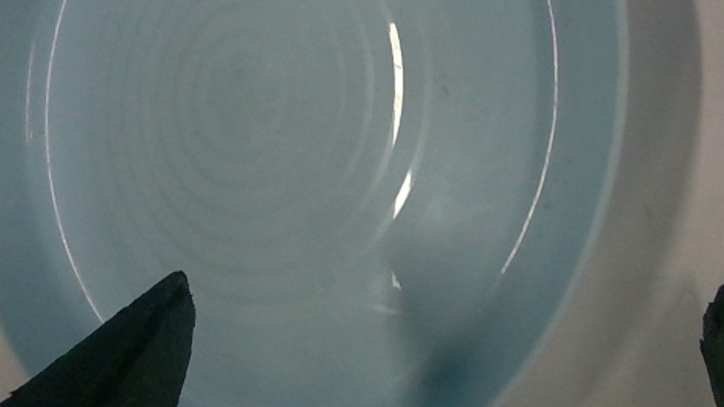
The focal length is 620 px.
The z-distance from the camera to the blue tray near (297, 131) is 14.6 centimetres.
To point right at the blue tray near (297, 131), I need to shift 3.2 centimetres left and 0.3 centimetres up.
